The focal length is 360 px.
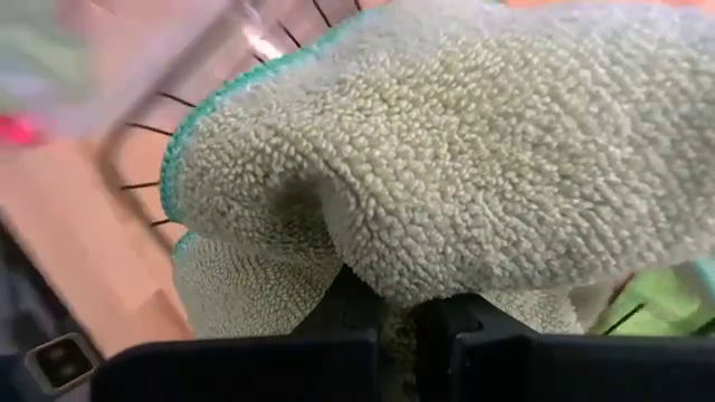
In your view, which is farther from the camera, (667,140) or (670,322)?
(670,322)

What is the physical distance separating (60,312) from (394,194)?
437 mm

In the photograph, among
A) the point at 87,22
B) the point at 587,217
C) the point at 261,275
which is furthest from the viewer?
the point at 87,22

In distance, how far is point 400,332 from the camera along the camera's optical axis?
0.08 metres

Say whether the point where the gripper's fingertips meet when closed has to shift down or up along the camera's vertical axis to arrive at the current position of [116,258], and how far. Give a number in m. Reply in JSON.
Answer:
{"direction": "down", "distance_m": 0.037}

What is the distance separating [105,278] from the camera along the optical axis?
0.35 metres

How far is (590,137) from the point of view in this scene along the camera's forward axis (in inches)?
2.97

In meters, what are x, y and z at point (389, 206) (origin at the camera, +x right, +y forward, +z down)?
(0.005, 0.072, 0.001)

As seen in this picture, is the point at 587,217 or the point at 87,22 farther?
the point at 87,22

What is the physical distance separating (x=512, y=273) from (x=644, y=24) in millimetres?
64

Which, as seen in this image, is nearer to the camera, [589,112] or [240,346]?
[240,346]

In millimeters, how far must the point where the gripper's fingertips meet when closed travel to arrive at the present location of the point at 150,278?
326

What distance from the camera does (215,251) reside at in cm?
11.0

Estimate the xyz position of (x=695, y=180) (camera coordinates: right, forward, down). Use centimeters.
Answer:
(6.9, 7.5, -0.4)

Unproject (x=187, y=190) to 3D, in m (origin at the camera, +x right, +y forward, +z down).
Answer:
(-0.043, 0.087, -0.003)

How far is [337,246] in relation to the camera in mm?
80

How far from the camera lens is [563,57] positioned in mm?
79

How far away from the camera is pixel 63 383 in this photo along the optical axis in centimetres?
32.4

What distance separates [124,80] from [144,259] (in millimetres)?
170

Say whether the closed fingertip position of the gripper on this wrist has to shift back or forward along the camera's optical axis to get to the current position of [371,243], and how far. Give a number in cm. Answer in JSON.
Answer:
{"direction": "back", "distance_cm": 3.5}

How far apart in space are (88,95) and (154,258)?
0.17 m

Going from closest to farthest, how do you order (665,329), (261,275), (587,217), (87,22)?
(587,217) → (261,275) → (665,329) → (87,22)

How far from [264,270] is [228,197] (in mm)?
30

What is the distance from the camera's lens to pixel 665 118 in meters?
0.07

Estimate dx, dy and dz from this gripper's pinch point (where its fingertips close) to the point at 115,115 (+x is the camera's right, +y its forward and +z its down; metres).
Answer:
(-0.247, 0.231, -0.100)

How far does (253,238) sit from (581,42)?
88 mm

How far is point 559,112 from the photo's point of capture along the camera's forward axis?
0.249 feet
